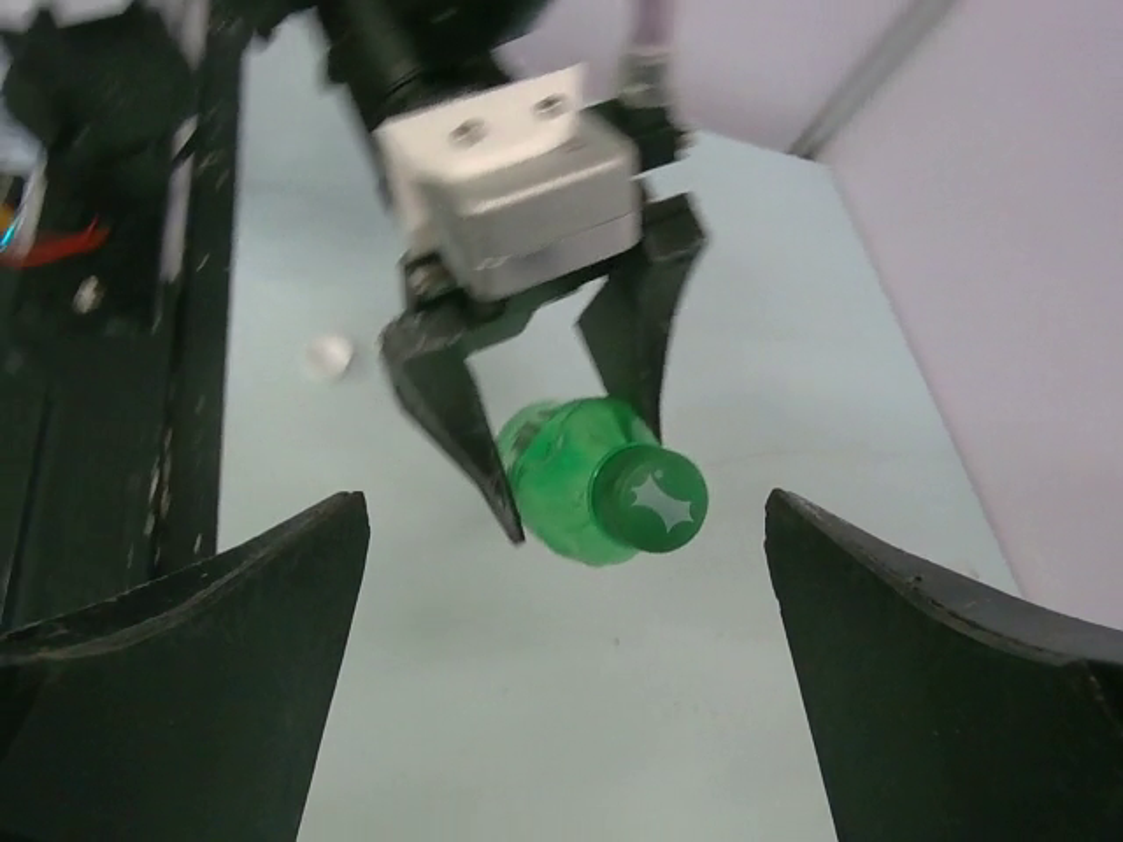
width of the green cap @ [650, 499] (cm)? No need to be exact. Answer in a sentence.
Side to side, the width of the green cap @ [650, 499] is about 3cm.
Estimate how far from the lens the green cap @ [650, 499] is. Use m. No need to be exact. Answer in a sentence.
The z-distance from the camera to the green cap @ [650, 499] is 0.19m.
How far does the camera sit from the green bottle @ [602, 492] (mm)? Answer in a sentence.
The green bottle @ [602, 492] has a depth from the camera of 200mm.
